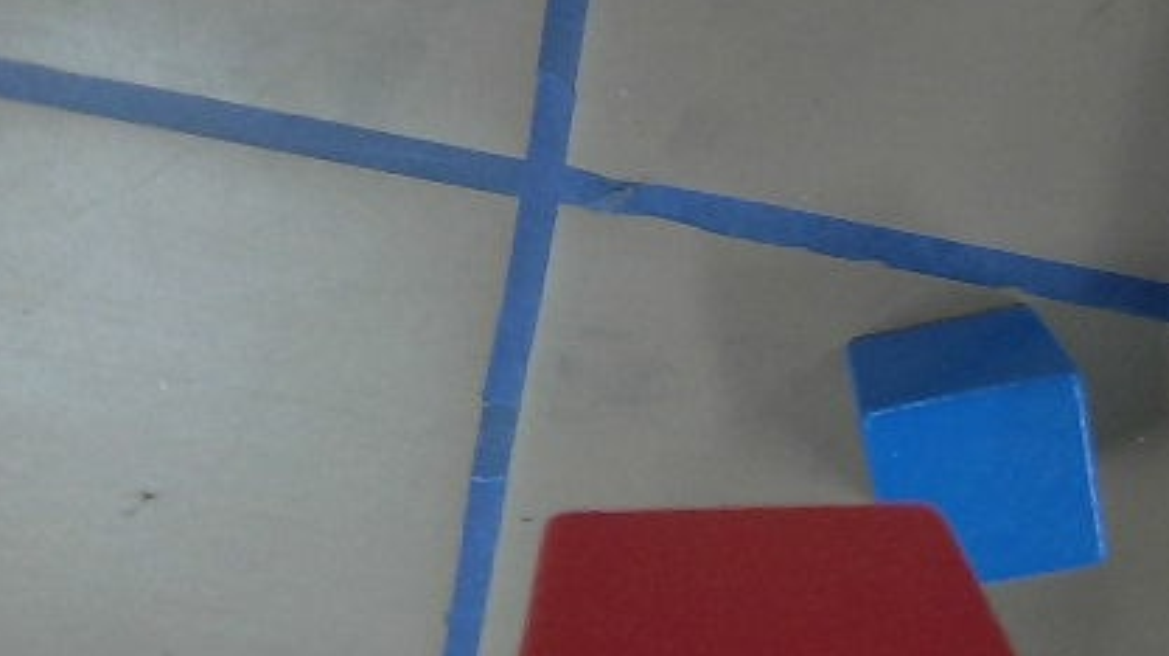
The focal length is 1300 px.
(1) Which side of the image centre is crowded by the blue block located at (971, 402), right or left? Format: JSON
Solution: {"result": "right"}
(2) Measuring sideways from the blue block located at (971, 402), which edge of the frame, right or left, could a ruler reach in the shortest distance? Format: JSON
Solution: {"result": "right"}
